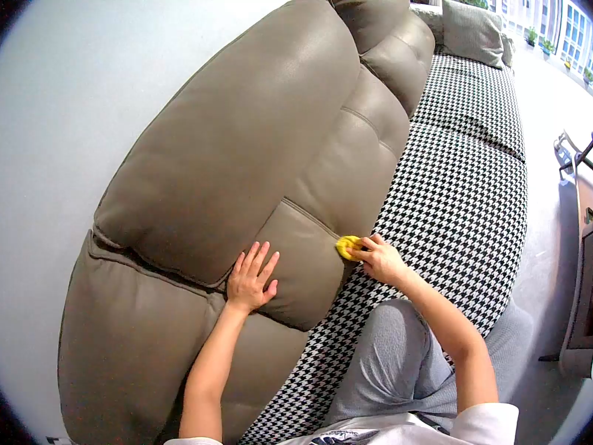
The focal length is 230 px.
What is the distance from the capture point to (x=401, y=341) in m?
0.385

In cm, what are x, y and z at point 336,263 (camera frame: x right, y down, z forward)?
(9.9, 10.1, 55.3)

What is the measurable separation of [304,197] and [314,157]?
0.304 feet

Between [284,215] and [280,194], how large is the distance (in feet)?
0.162

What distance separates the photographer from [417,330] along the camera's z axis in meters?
0.385

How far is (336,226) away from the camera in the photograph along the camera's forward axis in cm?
54.0

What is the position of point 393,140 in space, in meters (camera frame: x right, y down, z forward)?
(0.286, -0.243, 0.604)

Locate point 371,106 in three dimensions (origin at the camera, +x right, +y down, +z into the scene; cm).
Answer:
(21.0, -32.9, 56.2)

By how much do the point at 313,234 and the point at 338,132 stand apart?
0.249 meters

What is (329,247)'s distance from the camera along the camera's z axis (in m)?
0.541

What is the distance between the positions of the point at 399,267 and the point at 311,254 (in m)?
0.207

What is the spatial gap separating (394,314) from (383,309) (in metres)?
0.030

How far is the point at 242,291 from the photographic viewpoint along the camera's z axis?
464mm

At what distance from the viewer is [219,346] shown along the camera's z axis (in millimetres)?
402

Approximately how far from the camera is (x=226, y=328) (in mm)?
429

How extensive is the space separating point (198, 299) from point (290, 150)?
1.218 feet

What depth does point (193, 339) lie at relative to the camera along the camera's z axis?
37.5 cm

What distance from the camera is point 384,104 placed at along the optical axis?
587mm
